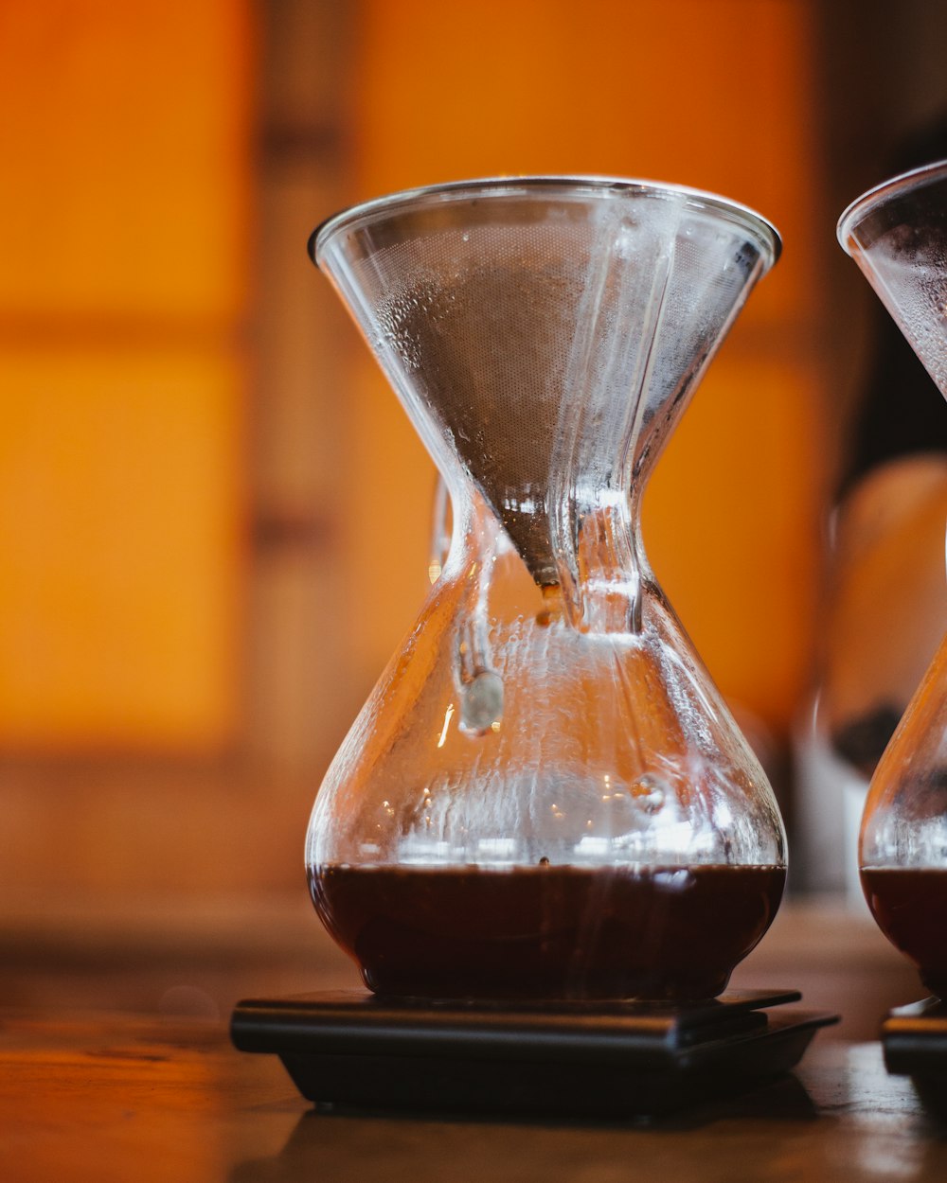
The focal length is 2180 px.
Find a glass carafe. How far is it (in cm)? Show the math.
Position in the image: (544, 609)
Edge pixels: (544, 178), (544, 994)
Size in the image = 994 - 178 = 816 px
Actual size ≈ 22.8 cm
Depth = focal length × actual size / size in the image = 2180 × 22.8 / 816 = 60.9 cm
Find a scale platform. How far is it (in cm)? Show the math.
Position in the image: (529, 1051)
Edge pixels: (241, 1047), (837, 1018)
Size in the image = √((837 - 241)² + (1047 - 1018)²) = 597 px
Actual size ≈ 15.7 cm
Depth = focal length × actual size / size in the image = 2180 × 15.7 / 597 = 57.3 cm
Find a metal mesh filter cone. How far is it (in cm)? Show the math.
Position in the image: (544, 325)
Edge pixels: (370, 342), (737, 307)
Size in the image = √((737 - 370)² + (342 - 307)²) = 369 px
Actual size ≈ 10.4 cm
Depth = focal length × actual size / size in the image = 2180 × 10.4 / 369 = 61.4 cm
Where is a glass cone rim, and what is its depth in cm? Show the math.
Position in the image: (549, 181)
Edge pixels: (318, 223), (777, 231)
Size in the image = √((777 - 318)² + (231 - 223)²) = 459 px
Actual size ≈ 12.8 cm
Depth = focal length × actual size / size in the image = 2180 × 12.8 / 459 = 60.8 cm
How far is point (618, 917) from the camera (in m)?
0.585
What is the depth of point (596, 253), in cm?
60.4
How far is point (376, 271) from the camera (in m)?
0.628
